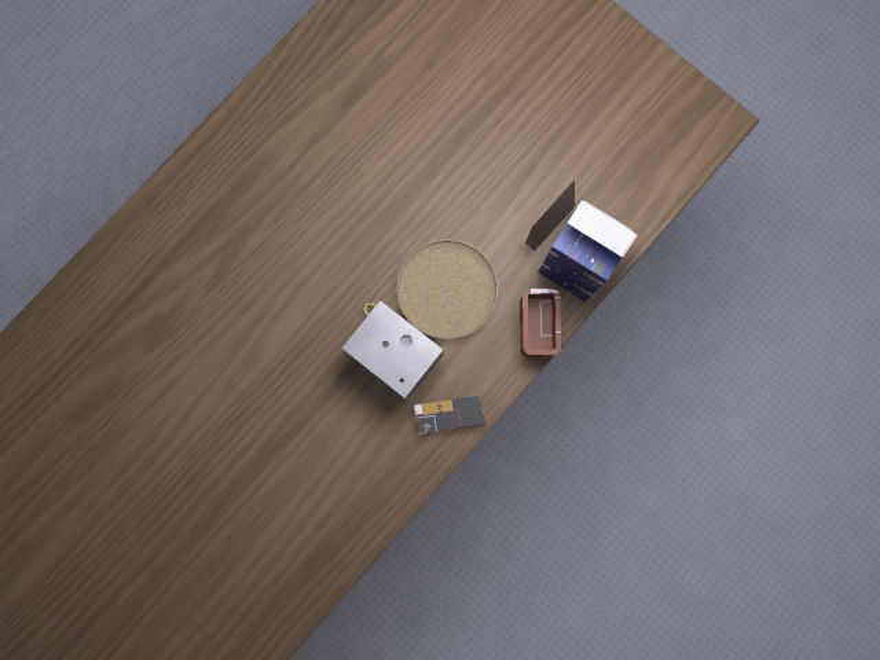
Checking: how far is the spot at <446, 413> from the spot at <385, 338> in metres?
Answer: roughly 0.130 meters
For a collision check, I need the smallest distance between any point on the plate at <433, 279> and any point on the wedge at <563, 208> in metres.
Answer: roughly 0.055 meters
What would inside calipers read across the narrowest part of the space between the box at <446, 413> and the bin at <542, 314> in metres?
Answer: roughly 0.076 meters
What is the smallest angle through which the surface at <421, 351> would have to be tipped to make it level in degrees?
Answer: roughly 0 degrees
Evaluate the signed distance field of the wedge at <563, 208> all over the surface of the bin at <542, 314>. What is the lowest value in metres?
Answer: roughly 0.057 meters
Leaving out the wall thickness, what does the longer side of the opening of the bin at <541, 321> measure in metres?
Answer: roughly 0.070 meters
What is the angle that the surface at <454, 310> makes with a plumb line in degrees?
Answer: roughly 90 degrees
